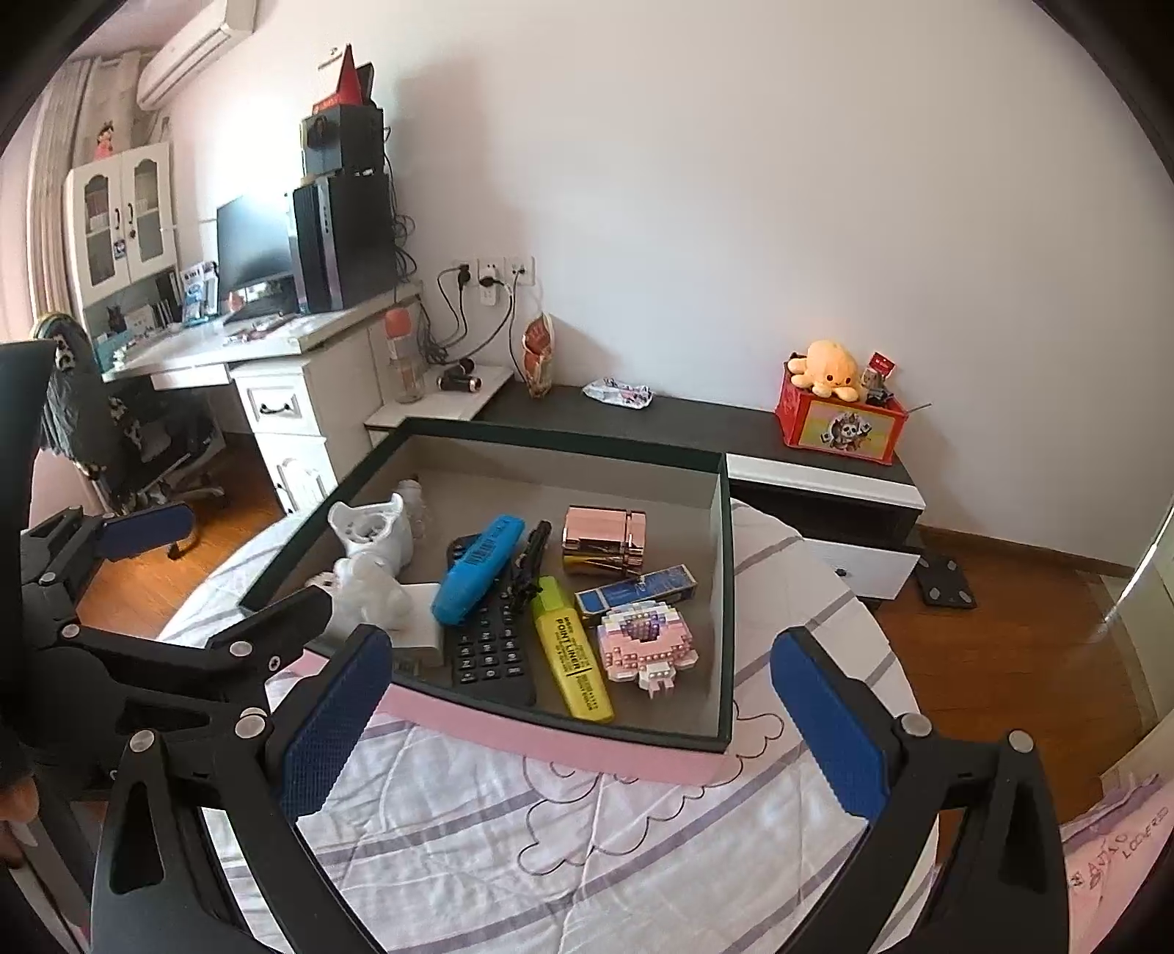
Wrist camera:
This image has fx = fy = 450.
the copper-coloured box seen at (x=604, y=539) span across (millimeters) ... 52
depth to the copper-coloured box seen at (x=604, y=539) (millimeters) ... 282
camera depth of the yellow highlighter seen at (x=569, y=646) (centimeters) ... 24.9
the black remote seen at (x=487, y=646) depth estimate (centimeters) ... 24.2
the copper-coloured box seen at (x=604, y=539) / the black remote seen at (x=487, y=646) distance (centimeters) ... 9.7
